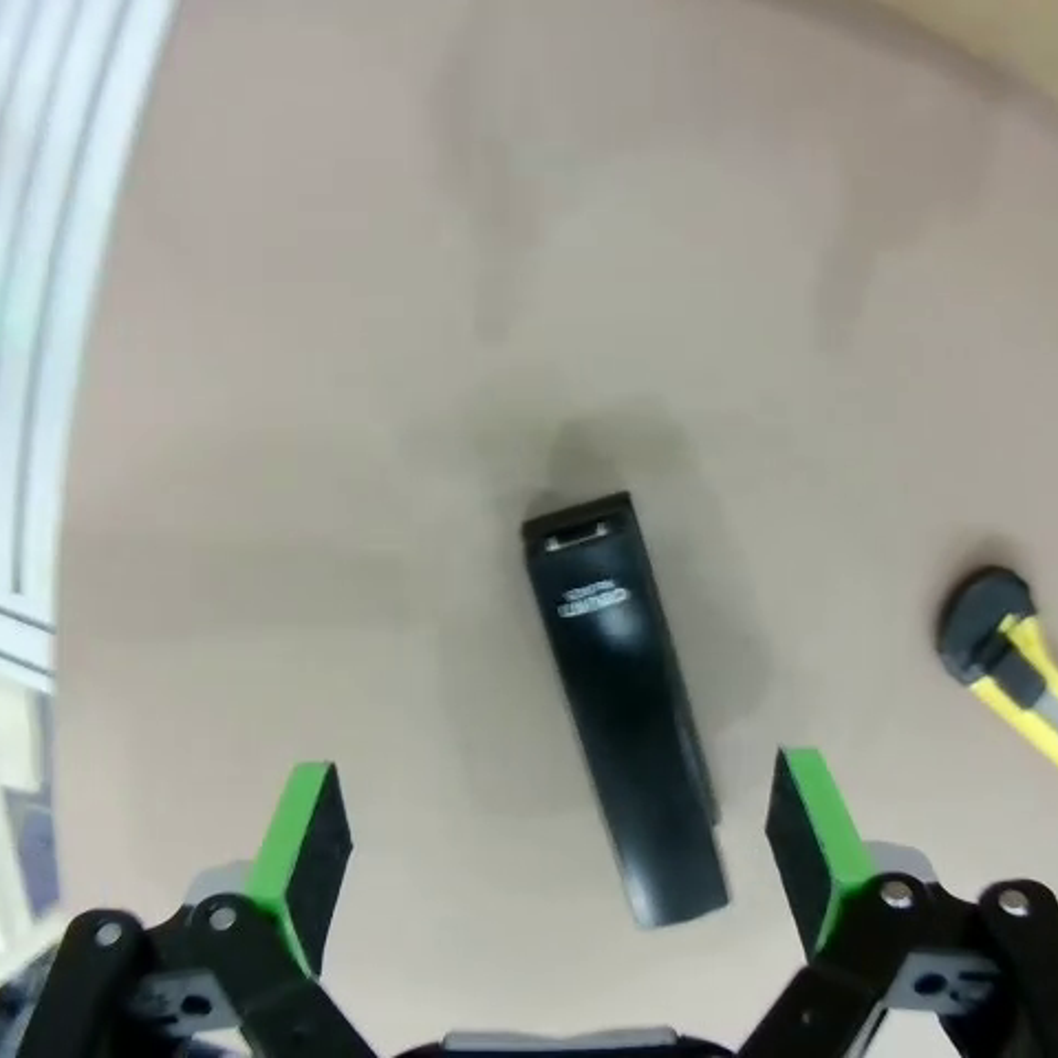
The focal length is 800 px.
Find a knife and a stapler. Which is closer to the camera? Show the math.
Knife: at (1048, 688), depth ≈ 23.7 cm
Stapler: at (627, 708), depth ≈ 20.0 cm
Depths: 20.0 < 23.7
Closer to the camera: stapler
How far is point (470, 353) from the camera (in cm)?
21.5
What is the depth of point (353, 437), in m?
0.222
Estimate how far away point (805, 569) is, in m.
0.232
